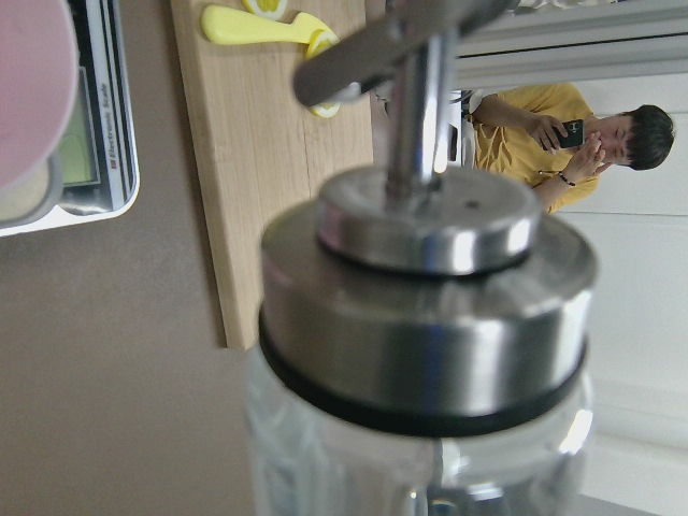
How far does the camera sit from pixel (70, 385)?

264 mm

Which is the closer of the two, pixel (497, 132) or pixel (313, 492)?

pixel (313, 492)

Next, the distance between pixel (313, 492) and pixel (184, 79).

250 mm

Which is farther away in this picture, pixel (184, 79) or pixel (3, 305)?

pixel (184, 79)

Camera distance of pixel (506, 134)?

1788 mm

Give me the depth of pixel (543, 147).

1633 mm

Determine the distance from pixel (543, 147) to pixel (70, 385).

1641 mm

